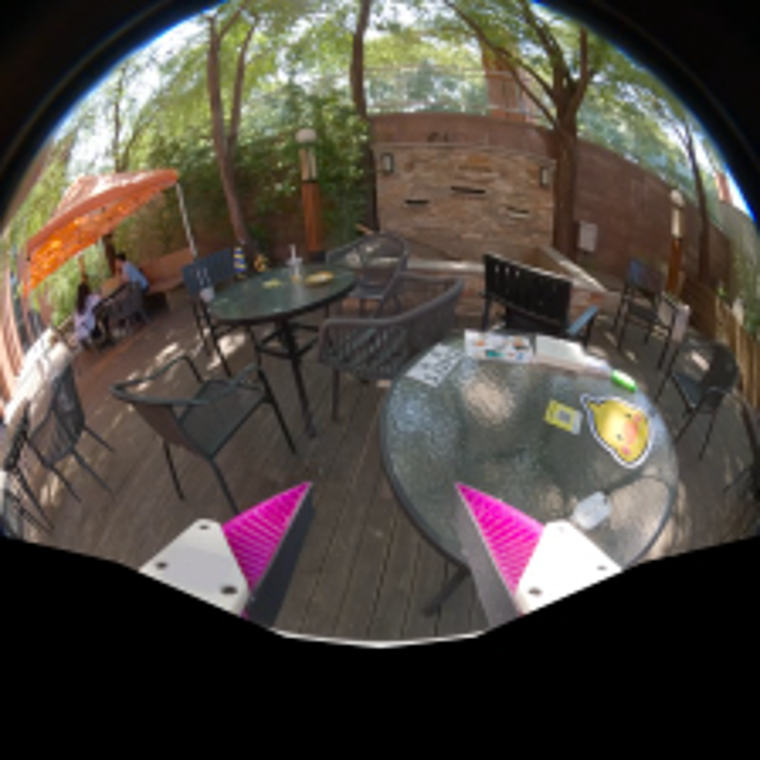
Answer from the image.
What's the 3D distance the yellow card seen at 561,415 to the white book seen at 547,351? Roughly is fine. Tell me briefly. That's roughly 0.24 metres.
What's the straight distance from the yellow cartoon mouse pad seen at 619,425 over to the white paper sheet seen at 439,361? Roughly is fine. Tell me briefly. Looks like 0.51 metres.
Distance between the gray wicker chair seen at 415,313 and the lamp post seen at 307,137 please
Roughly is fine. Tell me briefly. ~3.11 metres
